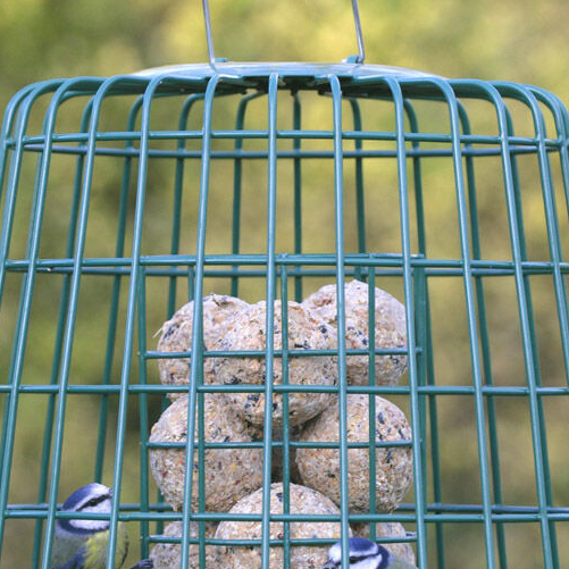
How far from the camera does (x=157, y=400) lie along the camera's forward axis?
23.6 feet

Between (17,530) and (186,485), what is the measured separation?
517 centimetres

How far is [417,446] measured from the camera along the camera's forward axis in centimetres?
256

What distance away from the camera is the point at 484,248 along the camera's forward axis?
757 centimetres

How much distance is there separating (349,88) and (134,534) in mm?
1881

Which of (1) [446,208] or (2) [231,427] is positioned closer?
(2) [231,427]

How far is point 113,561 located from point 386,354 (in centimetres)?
78

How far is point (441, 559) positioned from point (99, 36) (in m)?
4.93

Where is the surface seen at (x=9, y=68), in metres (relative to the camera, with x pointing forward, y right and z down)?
(7.87, -1.49, -1.17)

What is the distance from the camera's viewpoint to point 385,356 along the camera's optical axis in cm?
310

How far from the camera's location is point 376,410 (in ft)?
9.47

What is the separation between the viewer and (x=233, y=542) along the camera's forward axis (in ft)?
8.68

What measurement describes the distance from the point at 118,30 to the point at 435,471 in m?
4.81

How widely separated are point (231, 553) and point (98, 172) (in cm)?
516

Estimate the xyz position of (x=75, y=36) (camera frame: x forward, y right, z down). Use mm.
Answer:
(7834, -1124, -1331)

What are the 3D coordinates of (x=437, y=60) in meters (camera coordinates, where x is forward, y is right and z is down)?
(7.57, 0.80, -1.16)

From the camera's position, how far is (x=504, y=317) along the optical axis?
25.4 ft

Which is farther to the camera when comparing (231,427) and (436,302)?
(436,302)

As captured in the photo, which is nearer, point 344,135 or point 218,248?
point 344,135

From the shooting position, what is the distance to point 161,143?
307 inches

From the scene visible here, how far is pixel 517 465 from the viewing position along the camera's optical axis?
25.0 ft
